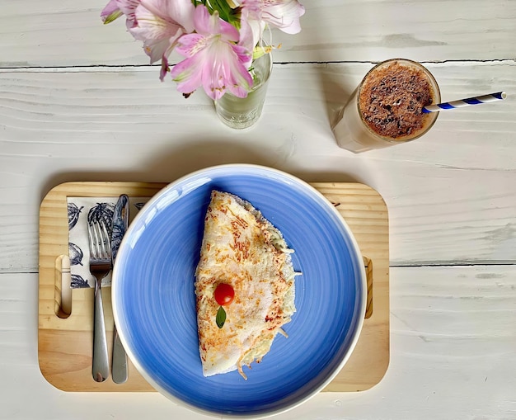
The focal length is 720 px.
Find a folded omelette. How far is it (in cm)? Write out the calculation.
Location: (240, 285)
Endpoints: (238, 370), (243, 200)
Apparent span = √((243 − 238)² + (370 − 200)²) = 170 px
Real span ≈ 19.3 cm
Depth = focal length × real span / apparent span = 720 × 19.3 / 170 = 81.7 cm
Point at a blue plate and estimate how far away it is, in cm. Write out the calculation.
Location: (174, 299)
Endpoints: (114, 284), (364, 301)
Apparent span = √((364 − 114)² + (301 − 284)²) = 251 px
Real span ≈ 28.8 cm
Depth = focal length × real span / apparent span = 720 × 28.8 / 251 = 82.6 cm
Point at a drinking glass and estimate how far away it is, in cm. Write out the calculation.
Location: (358, 113)
Endpoints: (338, 143), (429, 73)
Apparent span = √((429 − 338)² + (143 − 73)²) = 115 px
Real span ≈ 12.7 cm
Depth = focal length × real span / apparent span = 720 × 12.7 / 115 = 79.5 cm
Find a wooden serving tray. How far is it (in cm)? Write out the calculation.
Location: (77, 327)
Endpoints: (40, 300), (387, 278)
Apparent span = √((387 − 40)² + (300 − 278)²) = 348 px
Real span ≈ 40.7 cm
Depth = focal length × real span / apparent span = 720 × 40.7 / 348 = 84.2 cm
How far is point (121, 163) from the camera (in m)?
0.869
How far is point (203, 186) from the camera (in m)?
0.832
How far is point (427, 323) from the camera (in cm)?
87.8
